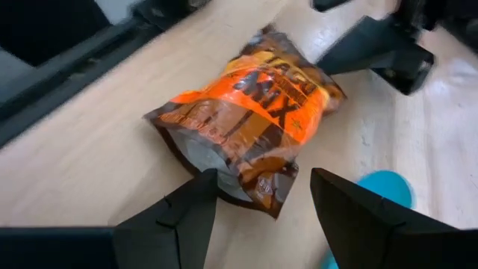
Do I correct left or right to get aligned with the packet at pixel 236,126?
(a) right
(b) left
(b)
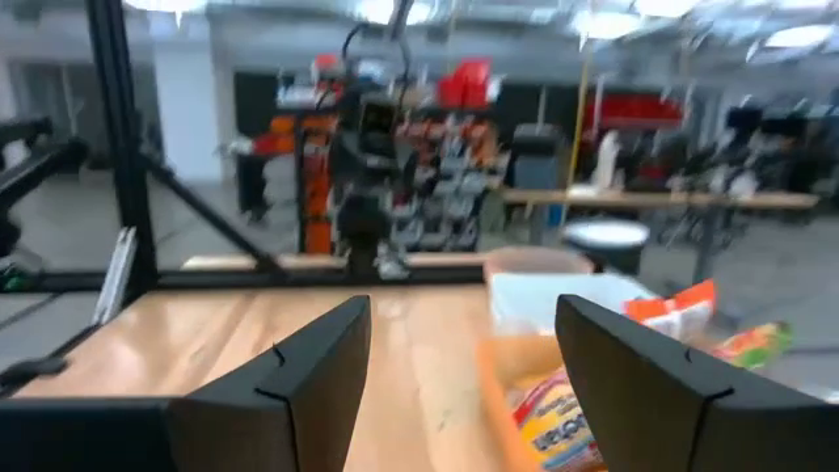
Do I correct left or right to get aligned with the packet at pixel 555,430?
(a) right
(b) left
(a)
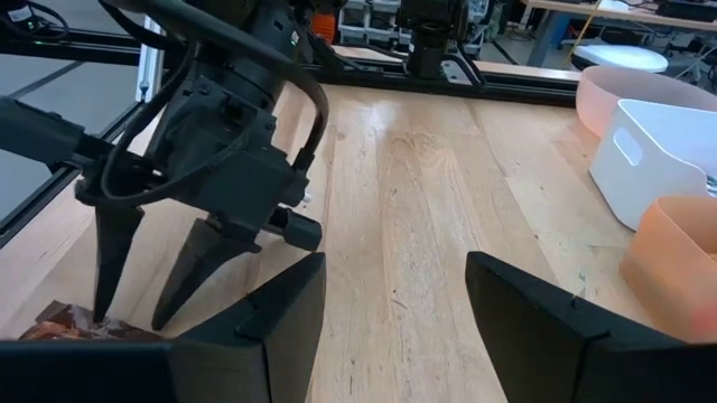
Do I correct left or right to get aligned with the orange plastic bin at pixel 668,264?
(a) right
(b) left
(a)
